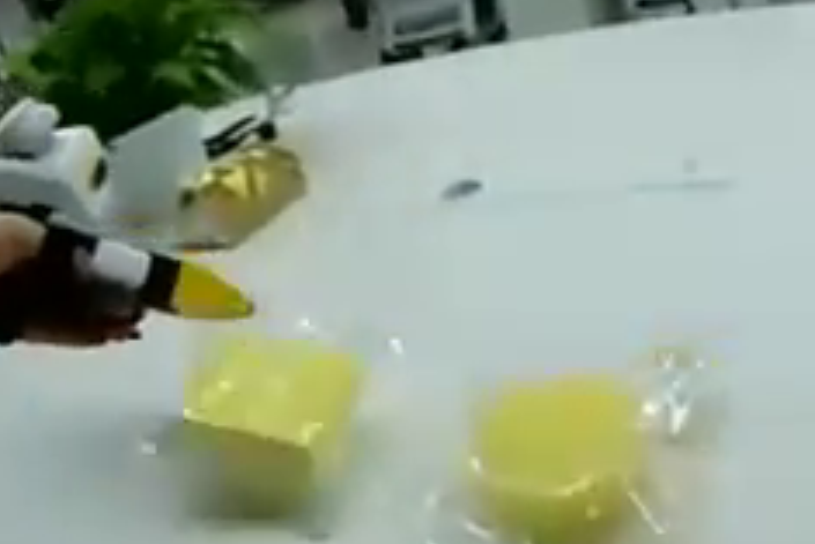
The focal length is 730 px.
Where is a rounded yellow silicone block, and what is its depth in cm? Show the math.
Pixel: (556, 466)
Opposite edges: (473, 462), (643, 462)
Size in the image = 643 − 473 = 170 px
Physical size ≈ 7.5 cm
Depth = focal length × physical size ÷ size in the image = 730 × 7.5 ÷ 170 = 32.2 cm
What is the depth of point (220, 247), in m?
0.774
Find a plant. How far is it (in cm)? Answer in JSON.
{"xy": [140, 50], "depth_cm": 81.6}
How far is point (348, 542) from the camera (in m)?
0.353
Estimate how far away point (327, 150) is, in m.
0.961
